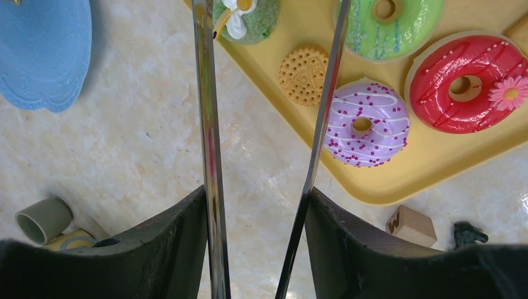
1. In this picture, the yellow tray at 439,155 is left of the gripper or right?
right
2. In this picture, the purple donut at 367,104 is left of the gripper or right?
right
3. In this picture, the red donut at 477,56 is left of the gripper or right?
right
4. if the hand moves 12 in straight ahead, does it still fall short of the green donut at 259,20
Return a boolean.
false
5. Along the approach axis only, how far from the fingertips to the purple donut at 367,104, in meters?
0.070 m
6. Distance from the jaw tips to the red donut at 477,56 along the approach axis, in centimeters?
6.7 cm
